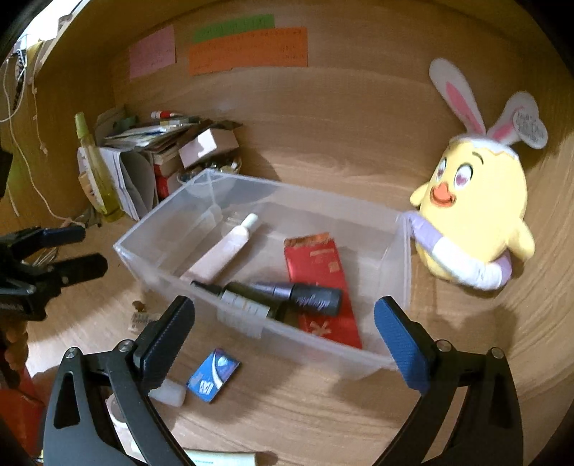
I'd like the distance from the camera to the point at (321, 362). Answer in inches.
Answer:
Around 5.9 inches.
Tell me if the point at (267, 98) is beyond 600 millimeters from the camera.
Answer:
No.
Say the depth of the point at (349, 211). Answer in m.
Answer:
Around 0.233 meters.
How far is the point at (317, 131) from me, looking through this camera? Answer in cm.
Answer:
Around 30.0 centimeters.
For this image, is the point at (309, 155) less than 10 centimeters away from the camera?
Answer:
No.
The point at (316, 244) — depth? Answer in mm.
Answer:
Around 233 millimeters.
